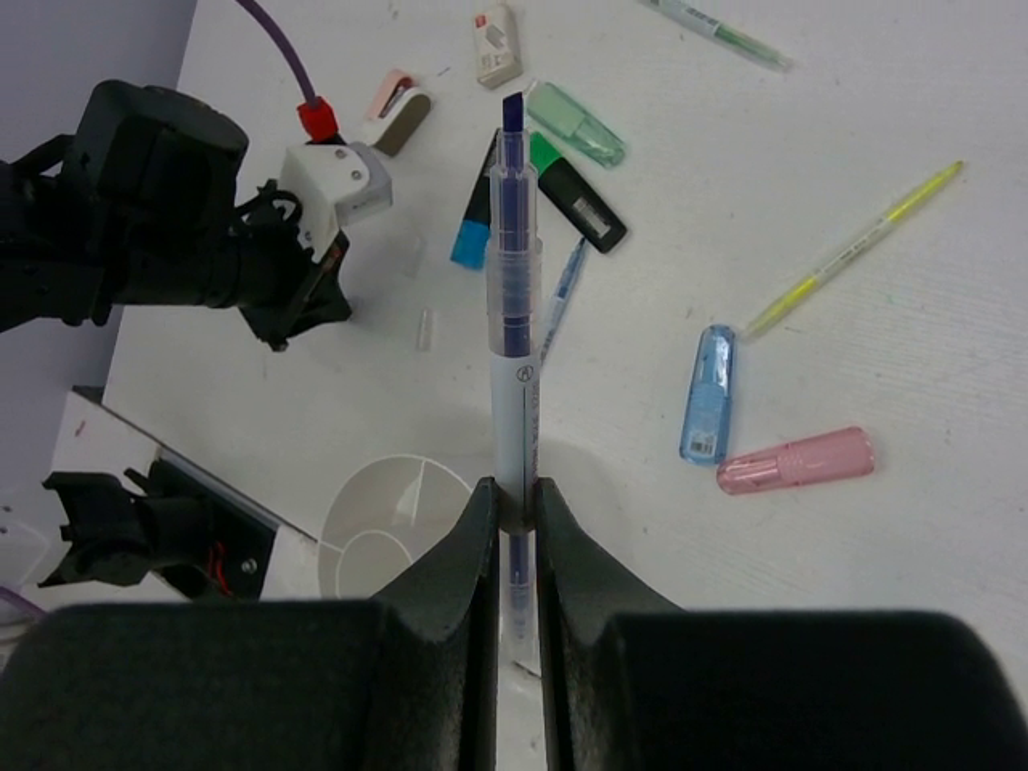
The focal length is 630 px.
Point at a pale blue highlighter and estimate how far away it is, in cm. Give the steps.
Pixel: (709, 408)
Edges: (701, 465), (717, 324)
Apparent size = √((717 - 701)² + (465 - 324)²) = 142 px
True size ≈ 8.6 cm
Depth = focal length × true size / apparent size = 630 × 8.6 / 142 = 38.2 cm
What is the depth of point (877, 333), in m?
0.351
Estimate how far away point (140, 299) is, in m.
0.360
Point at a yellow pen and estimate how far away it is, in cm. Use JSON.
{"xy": [823, 273], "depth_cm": 36.3}
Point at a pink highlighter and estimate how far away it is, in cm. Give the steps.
Pixel: (832, 456)
Edges: (720, 484), (871, 448)
Apparent size = √((871 - 720)² + (484 - 448)²) = 155 px
True size ≈ 8.4 cm
Depth = focal length × true size / apparent size = 630 × 8.4 / 155 = 34.1 cm
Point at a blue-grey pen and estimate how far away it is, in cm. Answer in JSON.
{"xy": [575, 261], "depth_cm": 44.0}
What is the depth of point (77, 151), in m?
0.314
